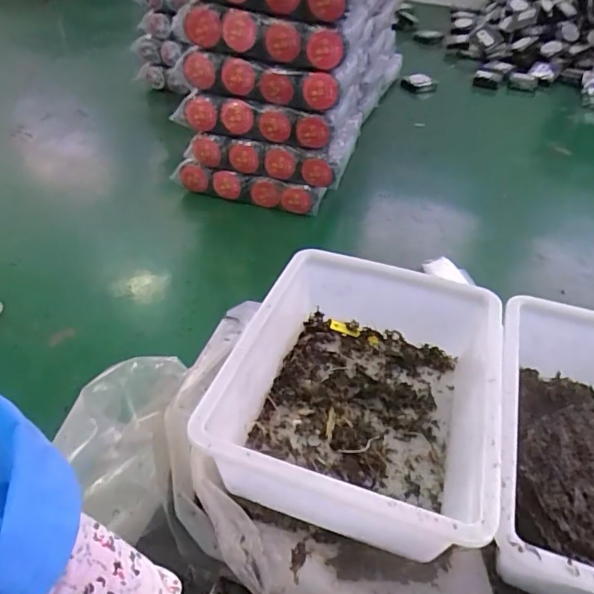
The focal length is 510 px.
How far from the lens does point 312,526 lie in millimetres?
530

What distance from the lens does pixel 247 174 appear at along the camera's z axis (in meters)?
2.457

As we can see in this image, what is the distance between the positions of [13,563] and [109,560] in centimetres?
8.2

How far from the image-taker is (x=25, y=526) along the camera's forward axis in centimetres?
27.1

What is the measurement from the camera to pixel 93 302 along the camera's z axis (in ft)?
6.860

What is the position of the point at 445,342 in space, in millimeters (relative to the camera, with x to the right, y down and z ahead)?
(213, 65, 738)

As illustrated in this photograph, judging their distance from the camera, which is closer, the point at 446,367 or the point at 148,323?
the point at 446,367

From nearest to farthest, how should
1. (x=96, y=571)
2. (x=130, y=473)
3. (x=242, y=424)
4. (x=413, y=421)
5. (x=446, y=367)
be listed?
(x=96, y=571), (x=242, y=424), (x=413, y=421), (x=446, y=367), (x=130, y=473)

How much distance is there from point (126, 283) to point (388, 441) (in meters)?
1.726

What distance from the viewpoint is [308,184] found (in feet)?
8.033

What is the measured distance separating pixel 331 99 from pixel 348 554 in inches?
78.59

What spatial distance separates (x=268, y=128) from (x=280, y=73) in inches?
9.30

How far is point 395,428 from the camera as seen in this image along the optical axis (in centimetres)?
62.6

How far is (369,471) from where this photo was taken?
573 mm

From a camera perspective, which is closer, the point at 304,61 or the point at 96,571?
the point at 96,571

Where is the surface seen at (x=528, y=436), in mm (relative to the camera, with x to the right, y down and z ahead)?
(261, 158, 578)

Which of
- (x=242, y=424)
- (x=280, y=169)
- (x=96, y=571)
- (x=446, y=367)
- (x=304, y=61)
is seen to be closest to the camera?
(x=96, y=571)

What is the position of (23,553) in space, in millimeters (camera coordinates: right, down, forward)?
(-141, 133, 266)

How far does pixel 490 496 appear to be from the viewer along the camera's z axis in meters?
0.442

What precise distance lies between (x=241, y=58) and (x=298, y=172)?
546mm

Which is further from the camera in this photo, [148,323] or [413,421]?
[148,323]

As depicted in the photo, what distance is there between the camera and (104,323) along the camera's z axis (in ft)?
6.621

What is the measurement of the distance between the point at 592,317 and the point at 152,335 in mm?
1599
